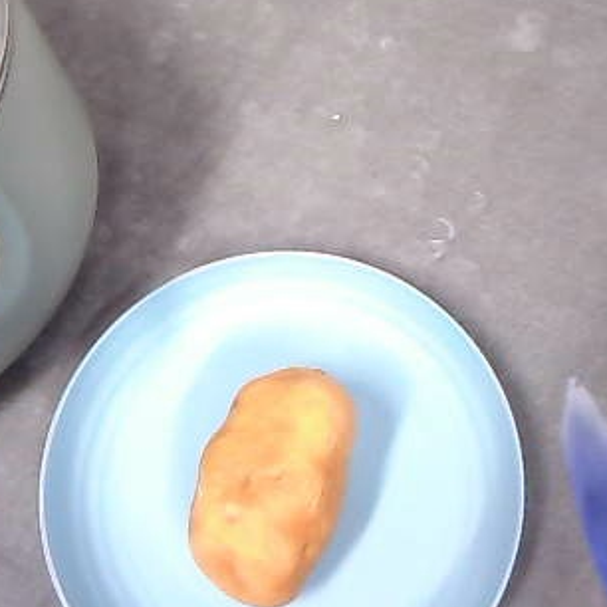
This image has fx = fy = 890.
> Quick check: width of the lumpy oval orange-brown potato located at (278, 457)?
(1) 2.5 cm
(2) 3.7 cm
(3) 5.6 cm
3
> How long is the lumpy oval orange-brown potato located at (278, 457) from one end to the other?
(1) 5.7 cm
(2) 3.5 cm
(3) 9.1 cm
3
> From the camera, how far is the lumpy oval orange-brown potato located at (278, 457)?
(1) 125.9 cm
(2) 65.3 cm
(3) 242.8 cm
(4) 33.8 cm
4
